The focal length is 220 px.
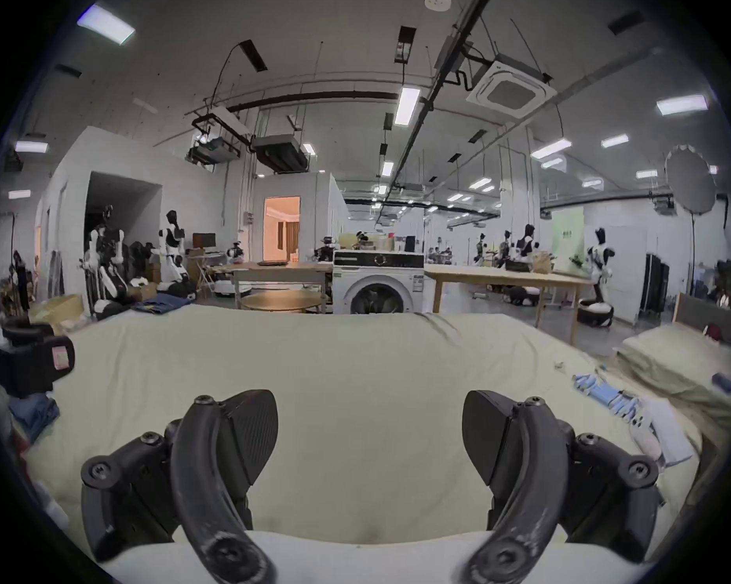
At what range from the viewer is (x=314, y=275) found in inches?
60.52

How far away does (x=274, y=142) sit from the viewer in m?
4.132

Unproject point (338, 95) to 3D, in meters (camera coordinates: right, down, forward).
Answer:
(-0.495, -3.426, 2.875)

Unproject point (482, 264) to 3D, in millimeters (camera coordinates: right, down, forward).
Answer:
(3375, -798, 5849)

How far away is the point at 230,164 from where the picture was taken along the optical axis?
482.9 centimetres

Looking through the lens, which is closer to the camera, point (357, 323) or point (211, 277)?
point (357, 323)

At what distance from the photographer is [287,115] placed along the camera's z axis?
5218 millimetres

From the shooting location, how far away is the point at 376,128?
20.650ft

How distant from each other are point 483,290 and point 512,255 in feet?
3.623

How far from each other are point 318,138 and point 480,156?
5905 millimetres

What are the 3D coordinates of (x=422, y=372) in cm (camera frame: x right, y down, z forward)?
(13.6, 19.5, 50.2)

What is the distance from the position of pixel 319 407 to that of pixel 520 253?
176.10 inches

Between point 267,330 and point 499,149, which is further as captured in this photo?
point 499,149

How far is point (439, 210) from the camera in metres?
7.707

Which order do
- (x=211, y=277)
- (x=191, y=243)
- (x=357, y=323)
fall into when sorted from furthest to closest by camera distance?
1. (x=191, y=243)
2. (x=211, y=277)
3. (x=357, y=323)

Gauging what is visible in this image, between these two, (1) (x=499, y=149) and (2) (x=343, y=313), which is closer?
(2) (x=343, y=313)

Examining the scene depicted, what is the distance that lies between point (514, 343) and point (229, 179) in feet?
22.577

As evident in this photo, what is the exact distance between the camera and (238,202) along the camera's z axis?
5.096 meters

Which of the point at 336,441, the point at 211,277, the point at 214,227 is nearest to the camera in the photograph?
the point at 336,441

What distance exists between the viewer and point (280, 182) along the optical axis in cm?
570.8

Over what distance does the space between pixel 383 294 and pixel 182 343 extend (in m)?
1.150

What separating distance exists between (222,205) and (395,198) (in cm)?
611.9

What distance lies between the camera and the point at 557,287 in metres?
1.359
